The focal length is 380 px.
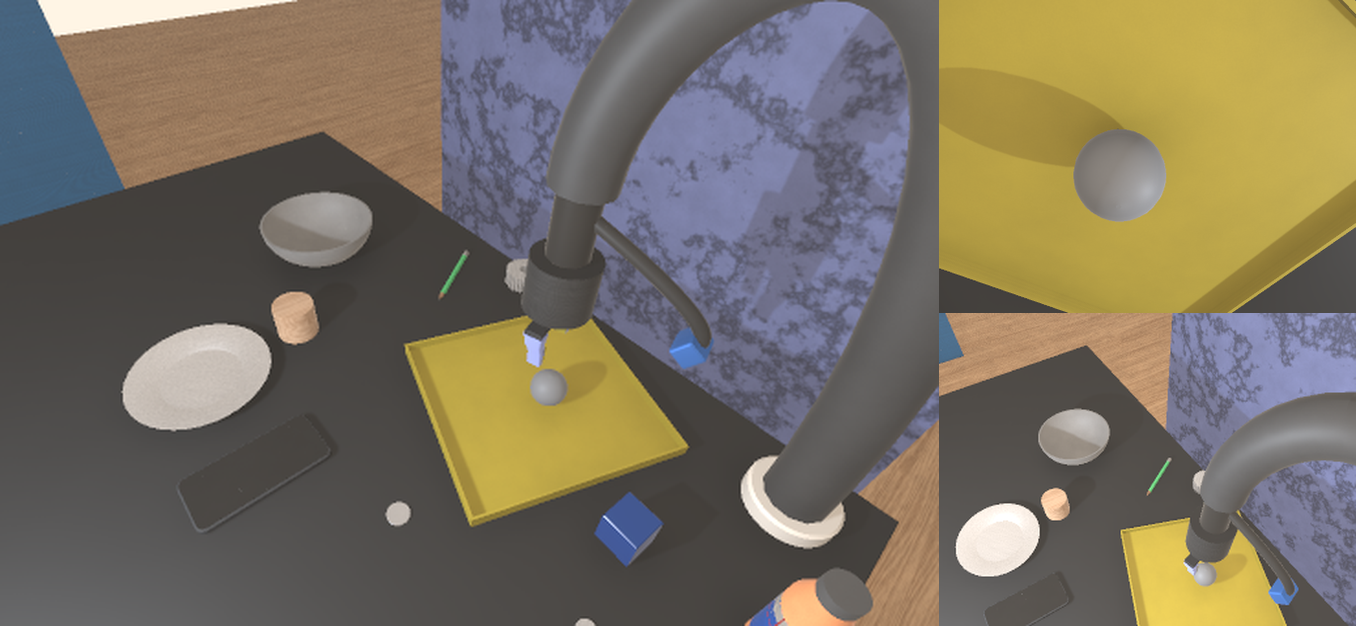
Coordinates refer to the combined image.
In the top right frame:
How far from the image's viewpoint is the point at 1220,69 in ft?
0.56

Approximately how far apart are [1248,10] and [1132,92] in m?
0.06

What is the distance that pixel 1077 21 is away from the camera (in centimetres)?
15.9

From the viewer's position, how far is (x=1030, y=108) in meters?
0.18

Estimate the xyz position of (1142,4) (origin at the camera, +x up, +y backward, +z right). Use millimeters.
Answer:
(61, -155, -2)

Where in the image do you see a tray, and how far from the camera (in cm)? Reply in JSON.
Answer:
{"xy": [1154, 59], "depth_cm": 16.9}

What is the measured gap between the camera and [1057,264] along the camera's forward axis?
0.814 feet

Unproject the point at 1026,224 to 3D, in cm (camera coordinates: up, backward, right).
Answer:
(-4.0, -22.6, -7.1)

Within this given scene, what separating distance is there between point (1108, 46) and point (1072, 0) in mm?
23

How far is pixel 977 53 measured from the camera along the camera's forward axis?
6.53 inches

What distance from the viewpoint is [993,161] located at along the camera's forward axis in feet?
0.65

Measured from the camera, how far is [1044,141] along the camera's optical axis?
192mm

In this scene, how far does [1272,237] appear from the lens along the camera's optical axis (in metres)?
0.24

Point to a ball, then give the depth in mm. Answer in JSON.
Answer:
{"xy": [1119, 175], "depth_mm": 157}
